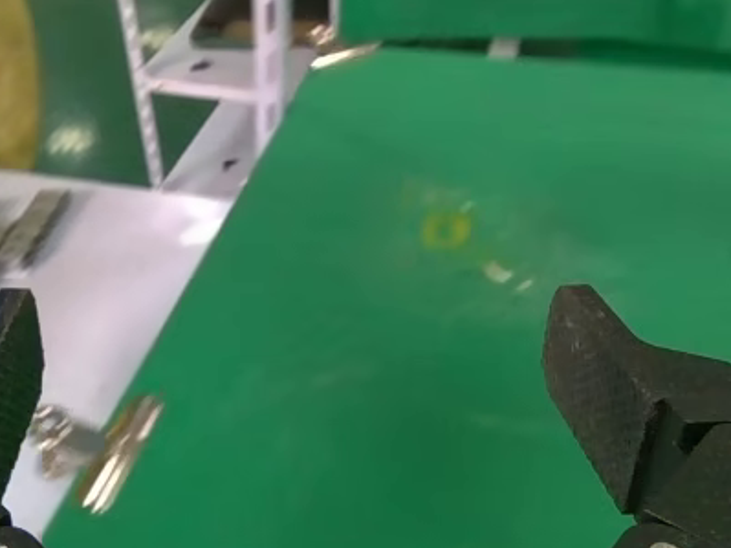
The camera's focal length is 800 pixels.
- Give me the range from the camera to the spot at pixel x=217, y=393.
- ~461 millimeters.
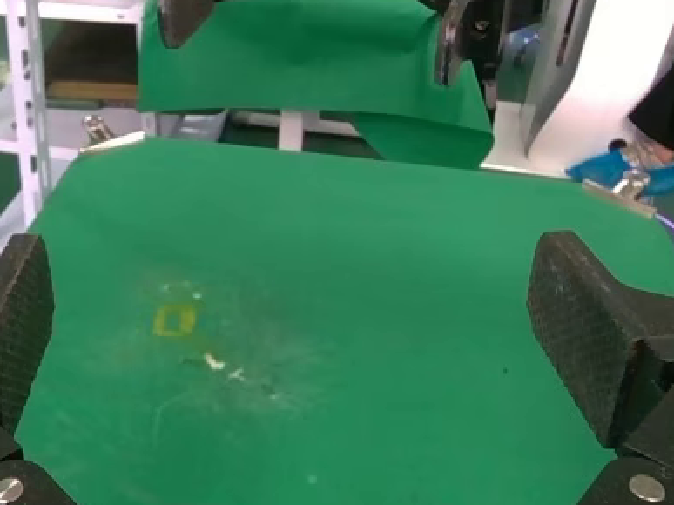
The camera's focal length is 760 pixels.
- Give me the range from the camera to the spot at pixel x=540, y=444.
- ~547 millimeters.
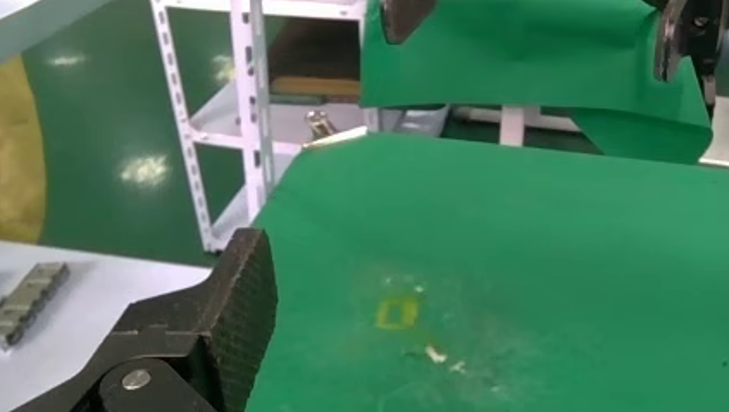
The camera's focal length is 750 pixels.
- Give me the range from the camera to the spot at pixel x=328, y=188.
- ~735 millimeters.
